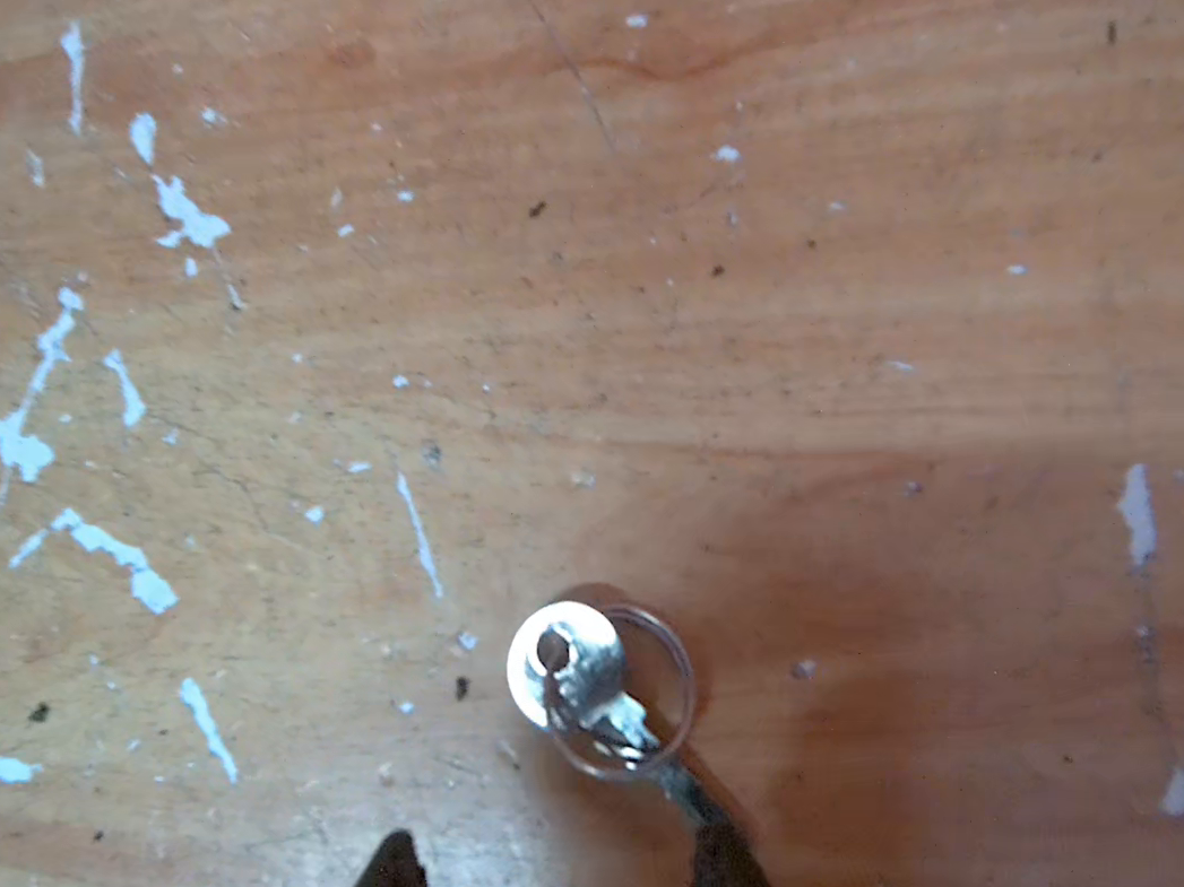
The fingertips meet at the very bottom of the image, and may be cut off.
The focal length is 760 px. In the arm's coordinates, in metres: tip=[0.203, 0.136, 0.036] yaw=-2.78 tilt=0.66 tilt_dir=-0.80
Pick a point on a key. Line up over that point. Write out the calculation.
Key: at (577, 676)
Where the gripper would land: (595, 802)
Gap right in the picture ~ -0.002 m
Gap up in the picture ~ 0.018 m
Picture right, in the arm's axes = (cos(yaw), sin(yaw)) = (cos(-2.78), sin(-2.78)) = (-0.935, -0.354)
Picture up, in the arm's axes = (-sin(yaw), cos(yaw)) = (0.354, -0.935)
Move = gap right * picture right + gap up * picture up = -0.002 * (-0.935, -0.354) + 0.018 * (0.354, -0.935) = (0.008, -0.016) m
New position = tip + move = (0.203, 0.136) + (0.008, -0.016) = (0.211, 0.120) m
Distance to move = sqrt(0.008**2 + (-0.016)**2) = 0.018 m
Already lined up (within 0.02 m)? 0.018 < 0.02, so yes
